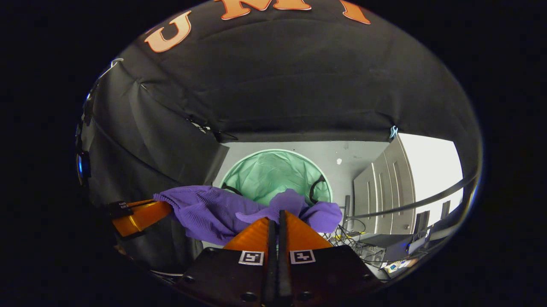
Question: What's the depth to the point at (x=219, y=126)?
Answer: 102.0 cm.

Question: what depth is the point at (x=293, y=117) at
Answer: 89.6 cm.

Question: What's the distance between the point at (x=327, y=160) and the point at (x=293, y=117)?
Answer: 48.3 cm.

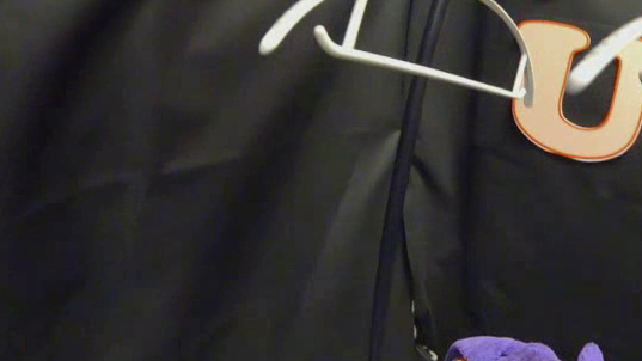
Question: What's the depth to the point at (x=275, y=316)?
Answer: 74.7 cm.

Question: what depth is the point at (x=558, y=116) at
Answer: 66.1 cm.

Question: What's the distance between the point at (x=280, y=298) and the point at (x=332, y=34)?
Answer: 57.1 cm.

